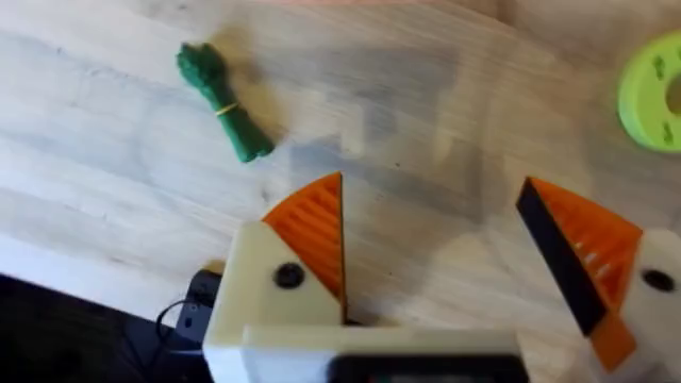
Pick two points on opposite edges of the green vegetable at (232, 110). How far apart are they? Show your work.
Real size ≈ 10.6 cm
Edge pixels: (186, 42), (263, 156)
Size in the image = √((263 − 186)² + (156 − 42)²) = 138 px
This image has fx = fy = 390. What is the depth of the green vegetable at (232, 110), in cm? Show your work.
Distance = focal length × real size ÷ size in the image = 390 × 10.6 ÷ 138 = 30.0 cm
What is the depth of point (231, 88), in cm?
32.3
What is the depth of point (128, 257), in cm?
34.8
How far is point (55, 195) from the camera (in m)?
0.34
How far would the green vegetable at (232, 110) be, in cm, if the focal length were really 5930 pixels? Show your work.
Distance = focal length × real size ÷ size in the image = 5930 × 10.6 ÷ 138 = 455.5 cm
